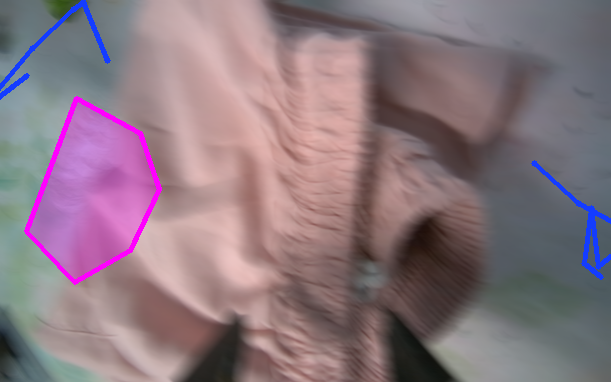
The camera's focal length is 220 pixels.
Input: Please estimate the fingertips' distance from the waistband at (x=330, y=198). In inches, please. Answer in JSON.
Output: {"result_in": 2.0}
